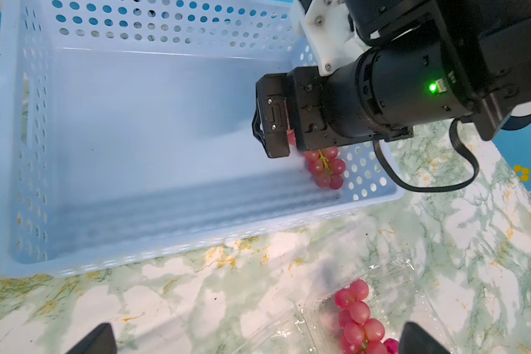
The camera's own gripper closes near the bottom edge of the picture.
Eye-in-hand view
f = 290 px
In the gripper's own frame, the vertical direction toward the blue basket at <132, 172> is down.
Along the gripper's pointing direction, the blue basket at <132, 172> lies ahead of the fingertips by 20.3 cm.
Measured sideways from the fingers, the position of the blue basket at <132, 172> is 12.1 cm left.
